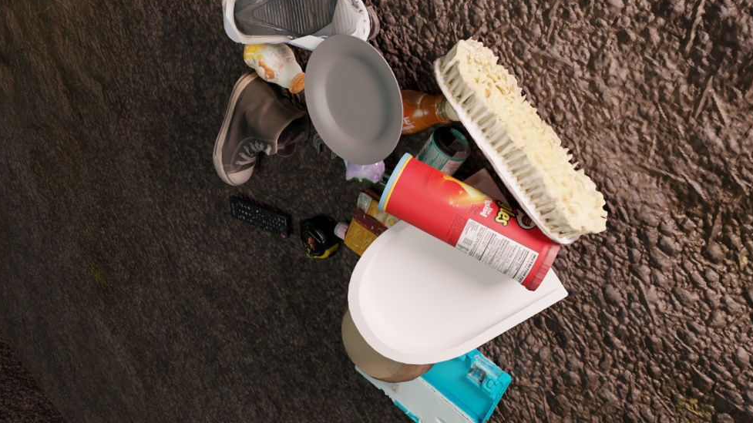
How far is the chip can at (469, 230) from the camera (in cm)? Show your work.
Edges: (390, 176), (551, 265)
Actual size across the line of sight ≈ 22.7 cm
Size in the image = sqrt((551 - 390)^2 + (265 - 176)^2) = 184 px
Focal length ≈ 710 px
Distance = focal length * actual size / size in the image = 710 * 22.7 / 184 = 87.6 cm
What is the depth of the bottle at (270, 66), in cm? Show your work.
Edges: (244, 47), (304, 76)
Actual size across the line of sight ≈ 10.2 cm
Size in the image = sqrt((304 - 244)^2 + (76 - 47)^2) = 67 px
Distance = focal length * actual size / size in the image = 710 * 10.2 / 67 = 108.1 cm
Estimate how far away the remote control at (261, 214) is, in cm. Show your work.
Edges: (229, 202), (292, 229)
Actual size across the line of sight ≈ 12.4 cm
Size in the image = sqrt((292 - 229)^2 + (229 - 202)^2) = 69 px
Distance = focal length * actual size / size in the image = 710 * 12.4 / 69 = 127.6 cm
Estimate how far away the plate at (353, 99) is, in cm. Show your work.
Edges: (354, 36), (355, 163)
Actual size across the line of sight ≈ 17.0 cm
Size in the image = sqrt((355 - 354)^2 + (163 - 36)^2) = 127 px
Distance = focal length * actual size / size in the image = 710 * 17.0 / 127 = 95.0 cm
